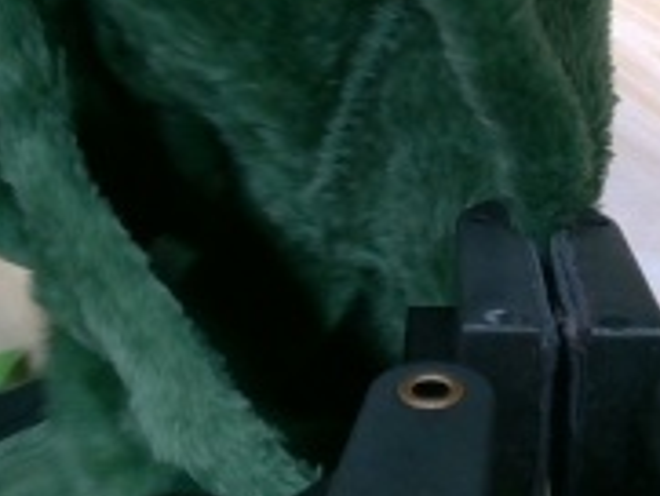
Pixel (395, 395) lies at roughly 2.7 in from the camera.
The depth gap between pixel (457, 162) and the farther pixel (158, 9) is 1.2 in.
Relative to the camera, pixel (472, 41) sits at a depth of 3.3 in.
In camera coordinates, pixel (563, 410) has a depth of 3.0 in.
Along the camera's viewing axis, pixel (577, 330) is 2.9 in out.
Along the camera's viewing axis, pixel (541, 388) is 2.9 in out.
